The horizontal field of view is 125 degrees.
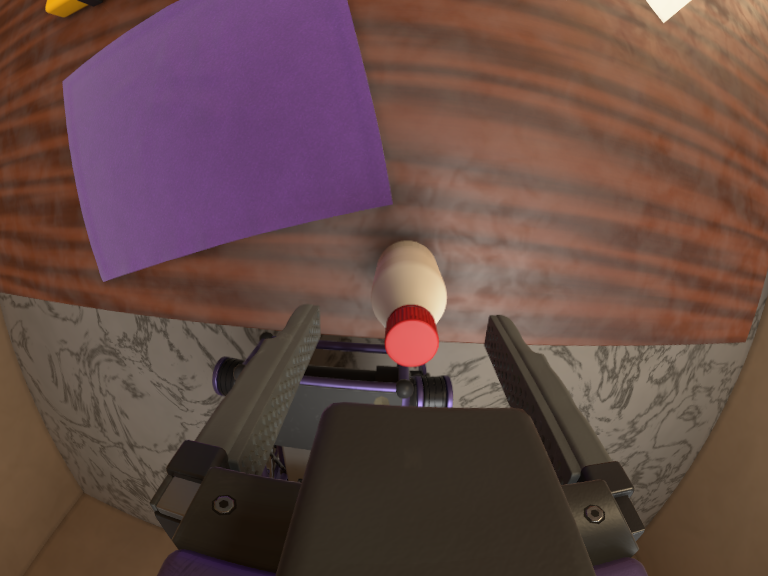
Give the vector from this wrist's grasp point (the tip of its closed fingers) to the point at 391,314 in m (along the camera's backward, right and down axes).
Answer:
(-0.053, -0.005, -0.002)

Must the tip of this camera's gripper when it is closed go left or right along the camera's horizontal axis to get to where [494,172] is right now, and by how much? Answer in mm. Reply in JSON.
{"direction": "right", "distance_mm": 98}

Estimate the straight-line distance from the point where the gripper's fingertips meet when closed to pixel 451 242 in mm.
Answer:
195

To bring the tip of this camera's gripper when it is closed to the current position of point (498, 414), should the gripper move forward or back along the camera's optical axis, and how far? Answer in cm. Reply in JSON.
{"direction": "back", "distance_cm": 12.1}

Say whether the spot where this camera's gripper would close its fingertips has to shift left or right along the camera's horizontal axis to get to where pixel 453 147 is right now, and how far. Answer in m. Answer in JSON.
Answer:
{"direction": "right", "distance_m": 0.057}

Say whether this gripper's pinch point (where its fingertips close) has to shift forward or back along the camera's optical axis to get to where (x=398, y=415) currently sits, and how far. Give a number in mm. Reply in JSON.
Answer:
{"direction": "back", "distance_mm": 121}

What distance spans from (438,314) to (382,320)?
0.04 m

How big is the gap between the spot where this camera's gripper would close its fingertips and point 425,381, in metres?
0.55

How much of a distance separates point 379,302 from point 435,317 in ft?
0.14

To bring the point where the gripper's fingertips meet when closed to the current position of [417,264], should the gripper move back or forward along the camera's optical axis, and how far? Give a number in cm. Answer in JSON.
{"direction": "forward", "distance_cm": 9.3}

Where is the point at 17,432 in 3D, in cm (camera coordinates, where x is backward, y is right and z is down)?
(-134.6, -258.4, 101.9)

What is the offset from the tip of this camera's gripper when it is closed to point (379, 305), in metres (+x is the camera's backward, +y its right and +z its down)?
(-0.082, -0.013, -0.006)

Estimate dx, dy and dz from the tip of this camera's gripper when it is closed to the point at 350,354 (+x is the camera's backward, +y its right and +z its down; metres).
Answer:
(-1.086, -0.131, 0.222)

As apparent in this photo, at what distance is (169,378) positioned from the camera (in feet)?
4.42

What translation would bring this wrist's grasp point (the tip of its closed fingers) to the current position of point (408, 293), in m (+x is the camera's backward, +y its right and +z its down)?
(-0.065, 0.007, -0.015)

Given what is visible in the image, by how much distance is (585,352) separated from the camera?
121.7cm

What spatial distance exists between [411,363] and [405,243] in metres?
0.15

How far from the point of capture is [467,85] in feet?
0.95

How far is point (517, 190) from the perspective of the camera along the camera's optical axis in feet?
1.06

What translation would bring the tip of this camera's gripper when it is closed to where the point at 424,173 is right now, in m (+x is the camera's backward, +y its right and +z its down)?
(-0.154, 0.029, -0.127)
